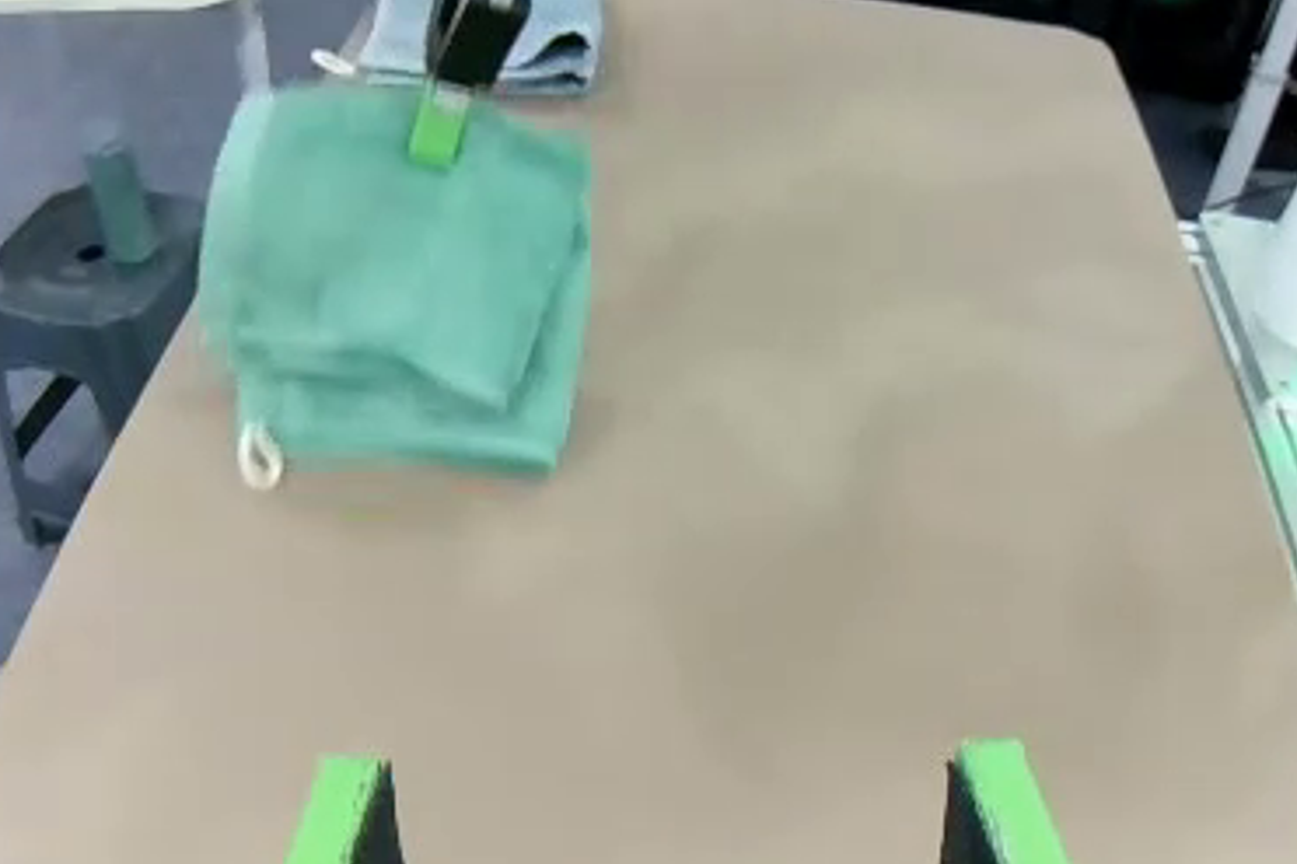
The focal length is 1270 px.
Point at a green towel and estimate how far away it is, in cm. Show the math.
Position in the image: (389, 299)
Endpoints: (204, 267), (588, 284)
Apparent size = √((588 - 204)² + (284 - 267)²) = 384 px
Physical size ≈ 18.7 cm
Distance = focal length · physical size / apparent size = 1270 · 18.7 / 384 = 61.8 cm
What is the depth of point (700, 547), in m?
0.582
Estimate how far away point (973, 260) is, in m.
0.752
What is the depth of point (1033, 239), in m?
0.772
